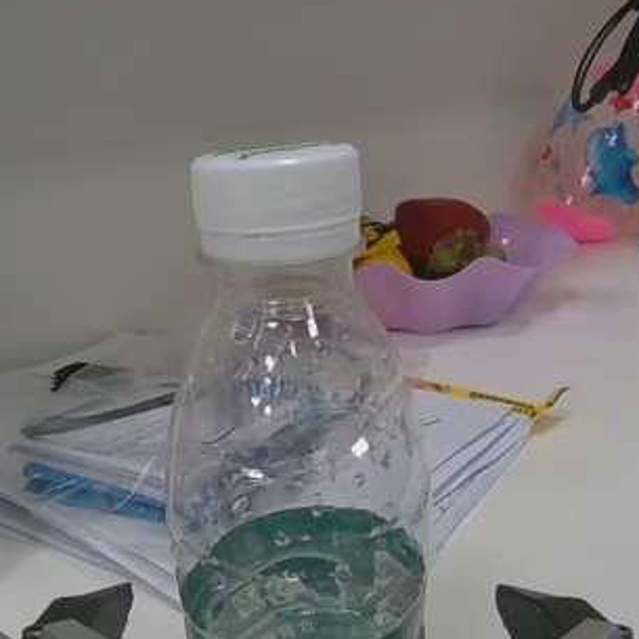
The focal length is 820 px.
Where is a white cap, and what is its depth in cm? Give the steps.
Pixel: (269, 204)
Edges: (195, 211), (358, 199)
Size in pixels = sqrt((358 - 195)^2 + (211 - 199)^2) = 163 px
Actual size: about 3.0 cm
Depth = focal length * actual size / size in pixels = 820 * 3.0 / 163 = 15.1 cm
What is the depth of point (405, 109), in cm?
75.1
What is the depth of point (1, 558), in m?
0.366
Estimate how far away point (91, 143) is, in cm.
56.8
